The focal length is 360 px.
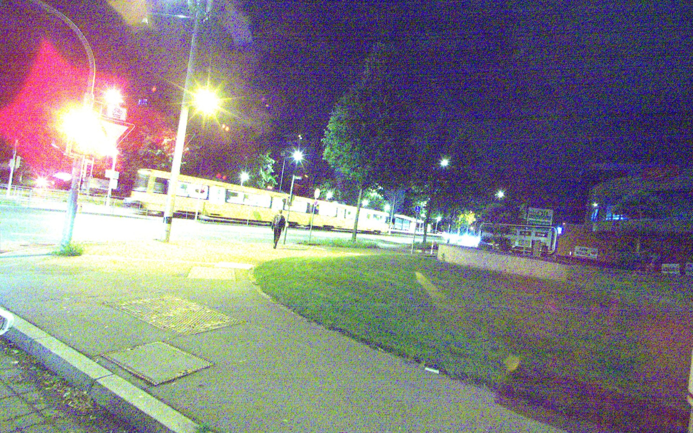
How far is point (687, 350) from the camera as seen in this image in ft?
15.0

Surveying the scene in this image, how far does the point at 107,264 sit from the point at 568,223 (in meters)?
63.9

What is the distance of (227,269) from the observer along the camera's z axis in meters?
8.71

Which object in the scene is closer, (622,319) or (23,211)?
(622,319)

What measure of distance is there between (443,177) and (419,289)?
98.1 ft

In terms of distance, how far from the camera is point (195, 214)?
98.6 feet

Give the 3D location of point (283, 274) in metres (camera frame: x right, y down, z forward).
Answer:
(-1.47, 1.04, 8.06)

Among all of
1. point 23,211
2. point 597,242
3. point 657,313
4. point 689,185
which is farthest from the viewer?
point 597,242

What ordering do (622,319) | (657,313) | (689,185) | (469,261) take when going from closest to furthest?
(622,319) → (657,313) → (469,261) → (689,185)

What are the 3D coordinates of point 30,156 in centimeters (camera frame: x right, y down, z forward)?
(-4146, -872, 4651)

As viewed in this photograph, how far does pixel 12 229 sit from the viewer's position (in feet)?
39.7

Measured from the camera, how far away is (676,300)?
273 inches

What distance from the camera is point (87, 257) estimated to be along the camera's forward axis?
8.47m

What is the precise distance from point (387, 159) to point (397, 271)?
16308mm

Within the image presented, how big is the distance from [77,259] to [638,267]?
15106 mm

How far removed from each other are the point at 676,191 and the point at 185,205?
5128 centimetres

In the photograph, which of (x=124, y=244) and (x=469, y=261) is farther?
(x=124, y=244)

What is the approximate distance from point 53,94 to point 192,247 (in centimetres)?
4552

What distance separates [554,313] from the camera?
5.39 m

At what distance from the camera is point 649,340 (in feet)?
15.6

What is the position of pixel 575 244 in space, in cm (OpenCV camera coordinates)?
(3590, 274, 5620)

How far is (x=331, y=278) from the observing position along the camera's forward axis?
7.23 m

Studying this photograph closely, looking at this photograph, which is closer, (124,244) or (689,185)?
(124,244)
